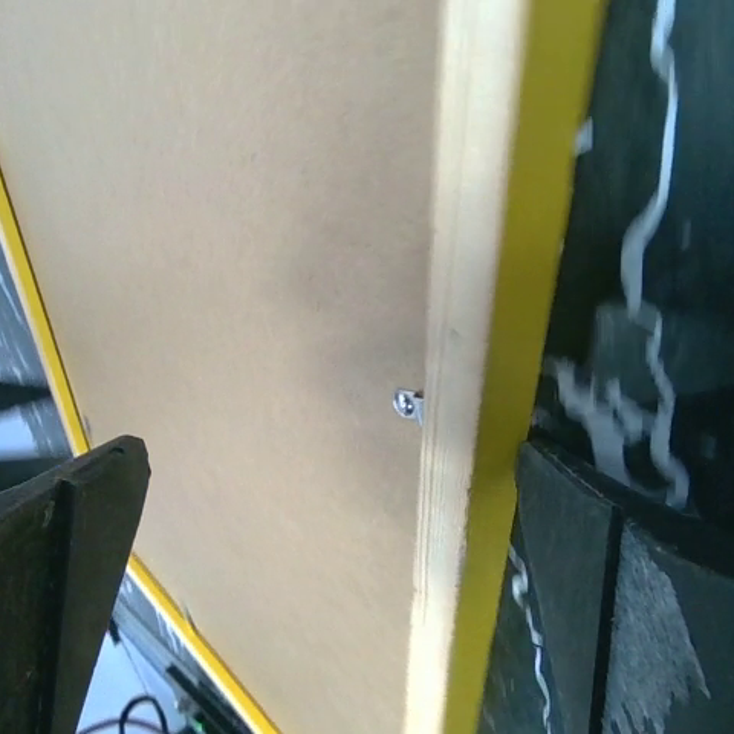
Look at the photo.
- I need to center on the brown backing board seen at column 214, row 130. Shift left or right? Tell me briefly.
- I'm going with left.
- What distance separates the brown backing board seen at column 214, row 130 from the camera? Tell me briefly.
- About 19.1 cm.
